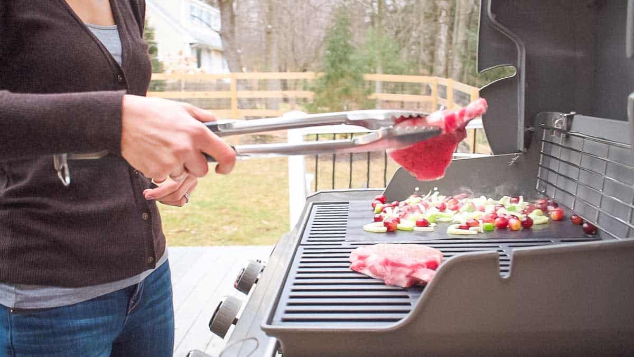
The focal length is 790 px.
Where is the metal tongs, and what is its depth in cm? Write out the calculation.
Pixel: (310, 147)
Opposite edges: (53, 157), (437, 128)
Apparent size = sqrt((437 - 53)**2 + (157 - 128)**2) = 385 px
Physical size ~ 40.0 cm
Depth = focal length * physical size / apparent size = 790 * 40.0 / 385 = 82.1 cm
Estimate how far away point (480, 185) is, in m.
1.128
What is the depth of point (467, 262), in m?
0.842
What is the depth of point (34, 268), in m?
0.835
